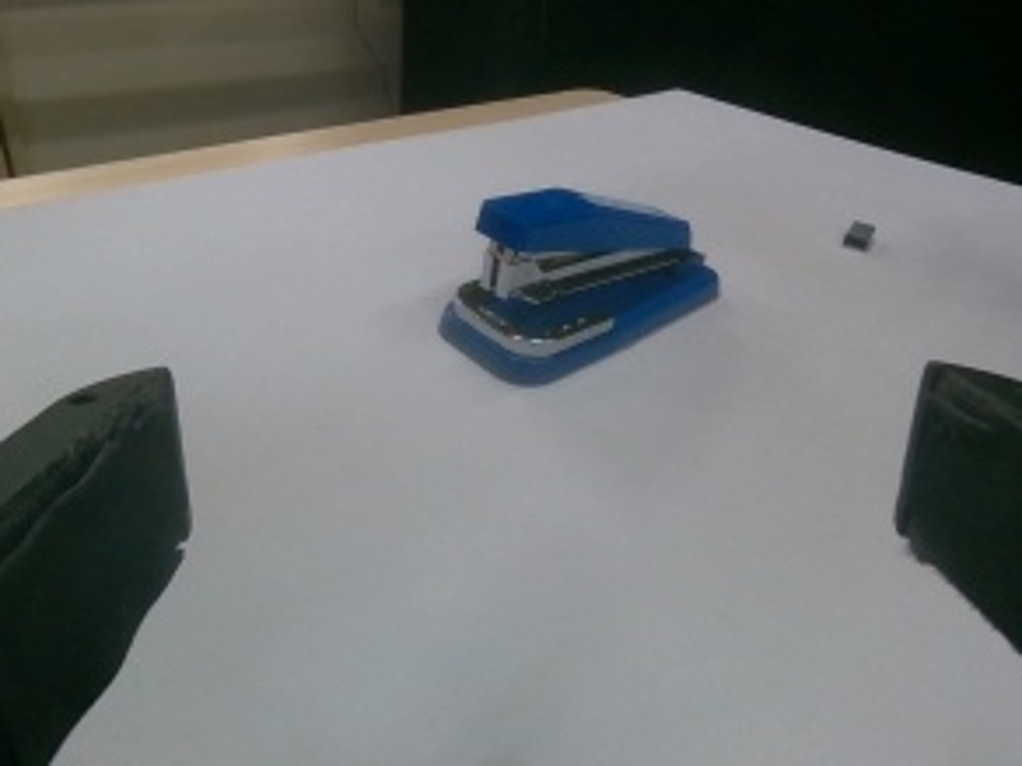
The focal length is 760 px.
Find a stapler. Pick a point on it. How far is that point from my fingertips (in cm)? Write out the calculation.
Where the fingertips would meet: pixel (534, 389), depth ≈ 11.2 cm
Stapler: pixel (596, 274), depth ≈ 30.4 cm
Forward = object depth - fingertip depth = 30.4 - 11.2 = 19.2 cm
Right of the fingertips ≈ 4.3 cm
Down from the fingertips ≈ -3.5 cm
Total distance = √(forward² + right² + down²) = √(19.2² + 4.3² + (-3.5)²) = 20.0 cm
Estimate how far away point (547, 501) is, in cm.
22.7
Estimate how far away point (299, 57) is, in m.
1.662
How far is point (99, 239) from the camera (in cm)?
34.8
